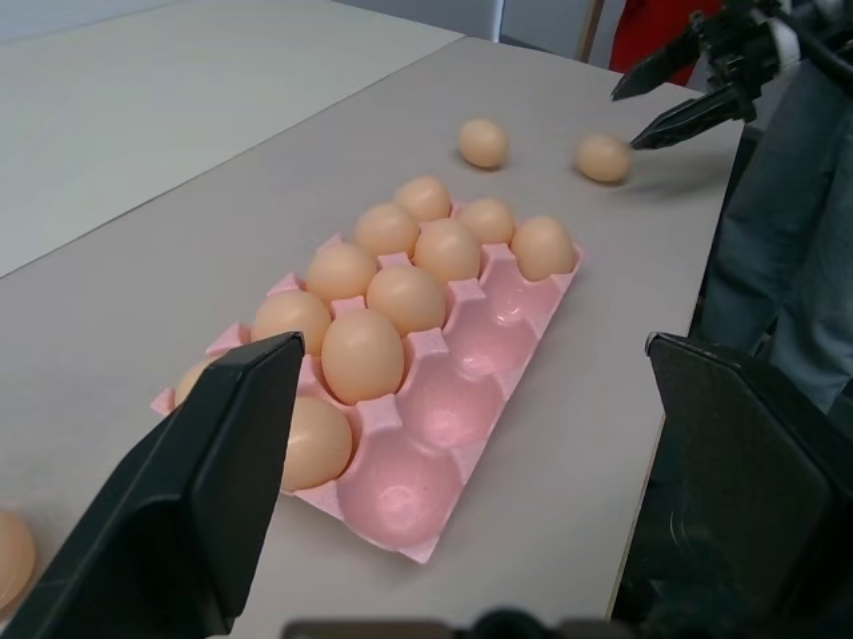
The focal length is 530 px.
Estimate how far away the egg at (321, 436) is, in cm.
20.6
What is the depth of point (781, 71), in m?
0.355
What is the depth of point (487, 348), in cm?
27.9
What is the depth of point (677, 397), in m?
0.092
